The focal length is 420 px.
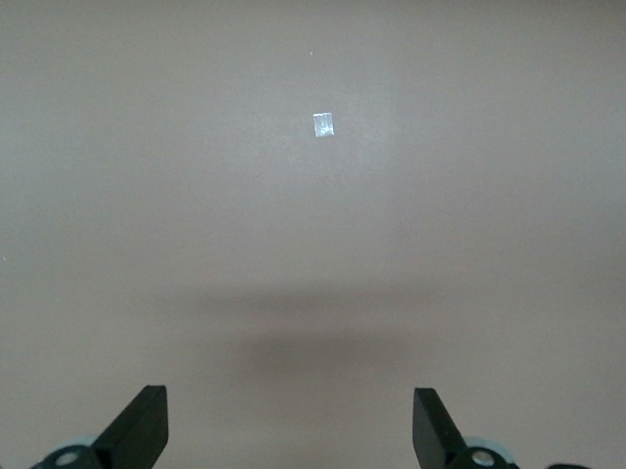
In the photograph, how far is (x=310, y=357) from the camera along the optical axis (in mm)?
588

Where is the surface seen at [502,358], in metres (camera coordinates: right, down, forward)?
(0.269, 0.177, 0.584)

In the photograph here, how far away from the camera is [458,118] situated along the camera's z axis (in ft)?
1.794

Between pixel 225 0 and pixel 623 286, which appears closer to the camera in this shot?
pixel 225 0

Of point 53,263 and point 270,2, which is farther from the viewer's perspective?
point 53,263

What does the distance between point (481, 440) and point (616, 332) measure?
0.807 ft

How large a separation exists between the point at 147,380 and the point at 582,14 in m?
0.765

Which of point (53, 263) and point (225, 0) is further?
point (53, 263)

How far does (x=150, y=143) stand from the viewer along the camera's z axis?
1.829 ft

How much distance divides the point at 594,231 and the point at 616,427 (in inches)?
11.48

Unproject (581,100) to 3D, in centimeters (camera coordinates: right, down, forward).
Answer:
(35.3, -17.6, 54.1)

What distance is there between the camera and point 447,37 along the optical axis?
0.535m

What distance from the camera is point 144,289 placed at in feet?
1.905

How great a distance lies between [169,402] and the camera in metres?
0.600

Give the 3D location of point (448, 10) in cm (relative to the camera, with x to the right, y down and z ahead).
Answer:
(17.4, -28.8, 53.1)

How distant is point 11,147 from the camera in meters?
0.561

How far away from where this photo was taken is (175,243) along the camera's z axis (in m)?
0.573

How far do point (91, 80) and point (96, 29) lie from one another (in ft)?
0.210

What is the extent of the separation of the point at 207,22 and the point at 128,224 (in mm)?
286

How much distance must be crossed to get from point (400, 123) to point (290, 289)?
0.881 ft

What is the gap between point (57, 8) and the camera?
0.539 metres
